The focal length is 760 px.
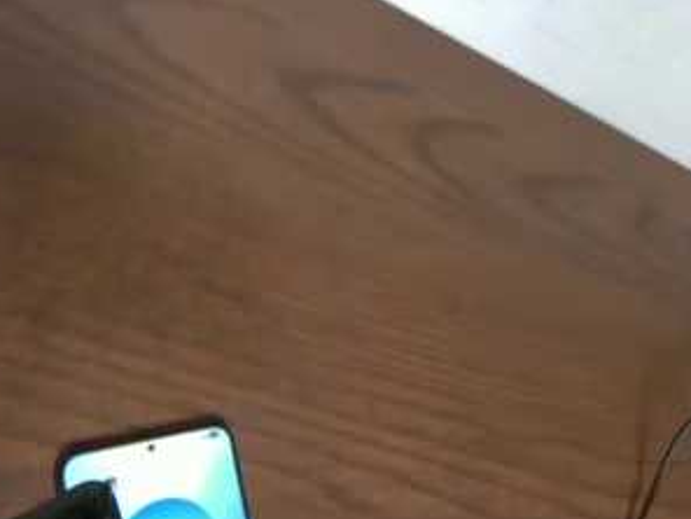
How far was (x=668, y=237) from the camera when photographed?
659 millimetres

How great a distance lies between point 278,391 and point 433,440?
10.1cm

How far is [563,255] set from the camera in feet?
1.856

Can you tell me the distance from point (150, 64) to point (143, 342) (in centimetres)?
15.3

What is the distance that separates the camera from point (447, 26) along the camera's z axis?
57.1 cm

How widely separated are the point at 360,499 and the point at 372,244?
0.150m

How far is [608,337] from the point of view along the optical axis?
561 mm

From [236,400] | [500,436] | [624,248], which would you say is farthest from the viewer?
[624,248]

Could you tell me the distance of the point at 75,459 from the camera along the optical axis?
0.339 metres

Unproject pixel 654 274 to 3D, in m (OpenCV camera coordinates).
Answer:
(0.268, 0.013, 0.624)

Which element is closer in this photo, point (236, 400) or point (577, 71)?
point (236, 400)

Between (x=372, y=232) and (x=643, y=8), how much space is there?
27.1 cm

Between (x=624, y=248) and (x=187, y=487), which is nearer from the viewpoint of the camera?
(x=187, y=487)

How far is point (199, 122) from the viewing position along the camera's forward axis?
43.3 cm

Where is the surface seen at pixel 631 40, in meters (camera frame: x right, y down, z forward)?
(0.224, -0.172, 0.567)

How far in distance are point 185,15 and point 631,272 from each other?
391 millimetres

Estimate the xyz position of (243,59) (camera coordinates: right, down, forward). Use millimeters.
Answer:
(-57, -117, 465)

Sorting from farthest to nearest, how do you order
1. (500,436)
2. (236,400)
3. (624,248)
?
(624,248) → (500,436) → (236,400)

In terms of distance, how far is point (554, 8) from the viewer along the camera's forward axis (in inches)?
21.44

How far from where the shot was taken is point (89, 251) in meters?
0.378

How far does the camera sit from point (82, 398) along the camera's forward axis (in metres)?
0.354

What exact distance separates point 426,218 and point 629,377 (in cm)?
21.1

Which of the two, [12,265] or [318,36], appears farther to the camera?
[318,36]
